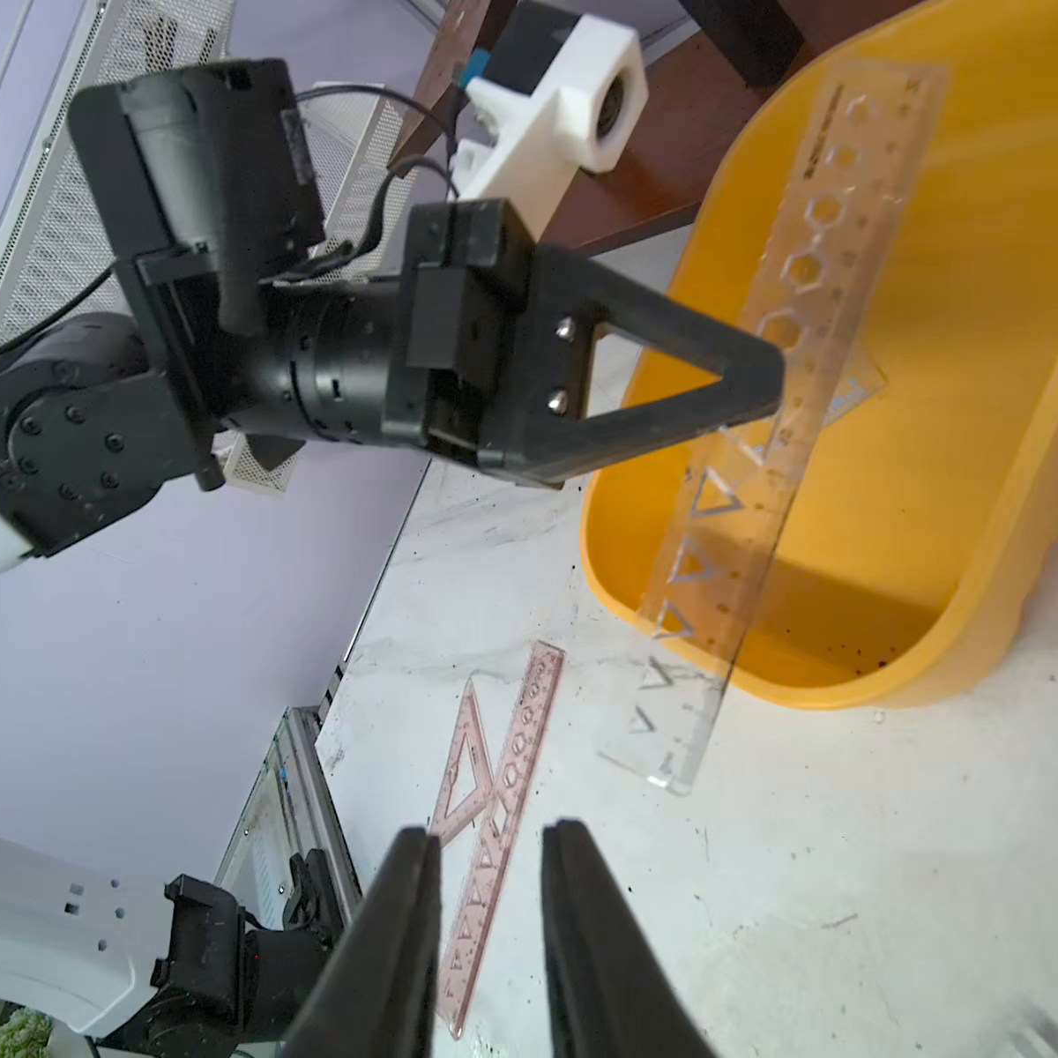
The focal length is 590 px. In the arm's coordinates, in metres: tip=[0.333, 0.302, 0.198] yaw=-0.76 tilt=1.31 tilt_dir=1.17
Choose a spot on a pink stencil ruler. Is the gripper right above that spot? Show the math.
Pink stencil ruler: at (456, 979)
Where the gripper would land: (954, 941)
Offset right in the image ≈ -0.267 m
Offset up in the image ≈ -0.001 m
Image right, in the arm's axes = (cos(yaw), sin(yaw)) = (cos(-0.76), sin(-0.76)) = (0.725, -0.689)
Image up, in the arm's axes = (-sin(yaw), cos(yaw)) = (0.689, 0.725)
Move = offset right × image right + offset up × image up = -0.267 × (0.725, -0.689) + (-0.001) × (0.689, 0.725) = (-0.194, 0.183) m
Goal = tip + move = (0.333, 0.302) + (-0.194, 0.183) = (0.139, 0.485) m
Distance to move = √((-0.194)² + 0.183²) = 0.267 m
Lined up (within 0.02 m)? 0.267 ≥ 0.02, so no
